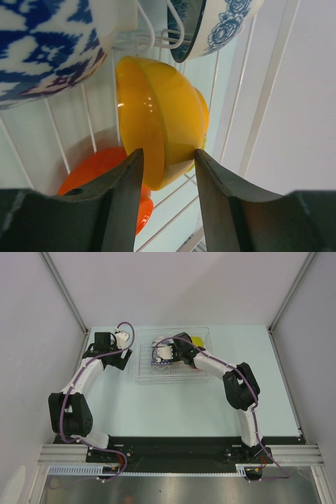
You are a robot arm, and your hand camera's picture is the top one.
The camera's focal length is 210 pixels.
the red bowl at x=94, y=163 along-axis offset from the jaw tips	2 cm.
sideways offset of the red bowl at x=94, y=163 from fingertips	Left: 7 cm.
